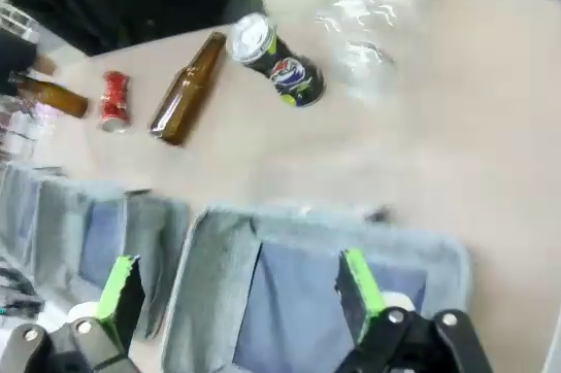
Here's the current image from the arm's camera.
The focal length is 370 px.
Before I do anything, I need to know how wide the crushed red can is. (in inches) Just the number.
=> 2.0
